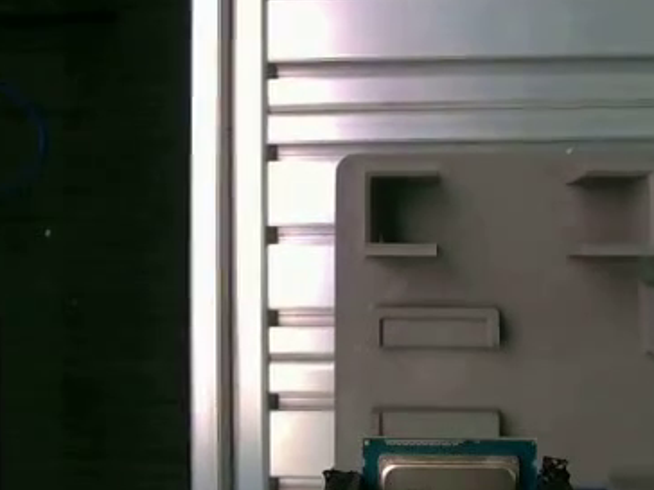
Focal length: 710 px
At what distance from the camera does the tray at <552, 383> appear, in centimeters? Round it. 32 centimeters
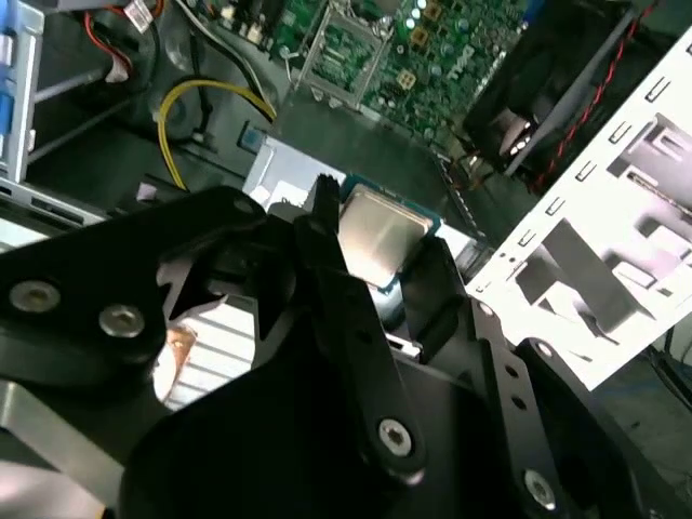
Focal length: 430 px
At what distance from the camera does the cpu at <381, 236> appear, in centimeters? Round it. 15 centimeters
